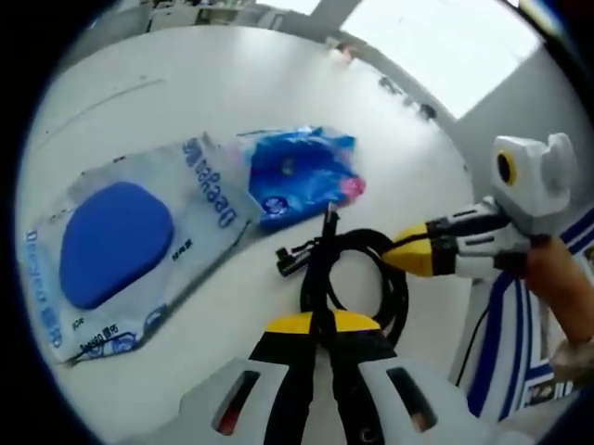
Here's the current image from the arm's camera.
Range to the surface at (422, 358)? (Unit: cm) roughly 16.5 cm
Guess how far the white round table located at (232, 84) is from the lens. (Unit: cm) roughly 21.3 cm
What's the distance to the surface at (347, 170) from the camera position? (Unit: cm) roughly 20.7 cm
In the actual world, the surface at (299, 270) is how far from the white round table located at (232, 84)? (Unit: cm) roughly 27.4 cm
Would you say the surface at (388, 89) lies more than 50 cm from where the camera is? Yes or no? yes
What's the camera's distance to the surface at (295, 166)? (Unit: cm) roughly 16.9 cm
